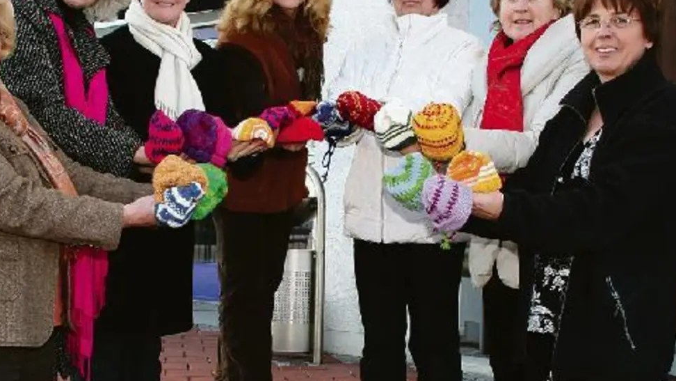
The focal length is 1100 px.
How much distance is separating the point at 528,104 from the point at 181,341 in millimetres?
3874

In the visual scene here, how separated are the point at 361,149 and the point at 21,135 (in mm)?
1428

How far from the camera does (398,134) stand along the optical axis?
2916 mm

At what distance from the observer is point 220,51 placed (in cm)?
366

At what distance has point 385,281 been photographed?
3.48 metres

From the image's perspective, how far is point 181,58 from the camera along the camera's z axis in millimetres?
3389

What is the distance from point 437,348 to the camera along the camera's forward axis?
344 centimetres

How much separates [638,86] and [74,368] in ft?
5.73

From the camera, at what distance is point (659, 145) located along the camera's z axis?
0.77m

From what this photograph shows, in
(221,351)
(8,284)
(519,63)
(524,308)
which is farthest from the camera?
(221,351)

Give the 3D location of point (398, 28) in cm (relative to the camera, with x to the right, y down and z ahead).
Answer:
(19, -51, 354)

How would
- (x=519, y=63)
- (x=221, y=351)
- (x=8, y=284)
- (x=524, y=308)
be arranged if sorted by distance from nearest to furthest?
(x=8, y=284), (x=524, y=308), (x=519, y=63), (x=221, y=351)

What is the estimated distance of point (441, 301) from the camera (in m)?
3.43

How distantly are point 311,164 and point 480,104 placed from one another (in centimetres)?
235

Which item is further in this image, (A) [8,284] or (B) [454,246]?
(B) [454,246]

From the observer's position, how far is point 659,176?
1.77 feet

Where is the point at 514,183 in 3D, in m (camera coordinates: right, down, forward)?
(0.45, -0.02, 2.84)

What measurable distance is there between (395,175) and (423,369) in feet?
5.04

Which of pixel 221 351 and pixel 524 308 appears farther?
pixel 221 351

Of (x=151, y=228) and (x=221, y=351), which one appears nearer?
(x=151, y=228)

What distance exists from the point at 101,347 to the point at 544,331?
1.35 metres

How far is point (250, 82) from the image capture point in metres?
3.63

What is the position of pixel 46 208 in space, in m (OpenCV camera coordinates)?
(-0.59, 0.04, 2.20)
